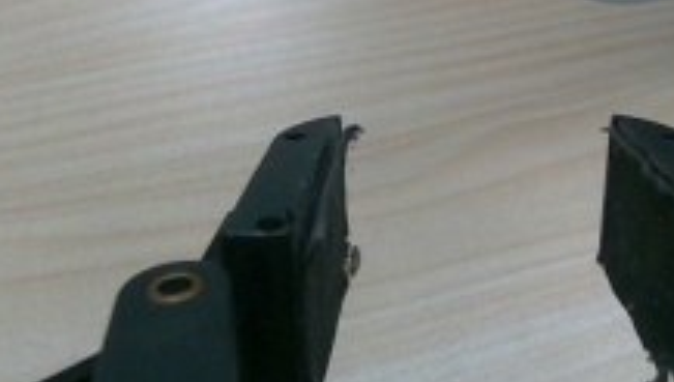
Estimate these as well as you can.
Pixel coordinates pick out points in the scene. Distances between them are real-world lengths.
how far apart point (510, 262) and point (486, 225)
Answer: 12 millimetres
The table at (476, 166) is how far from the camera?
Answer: 191 millimetres
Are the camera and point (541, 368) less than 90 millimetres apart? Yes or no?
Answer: no
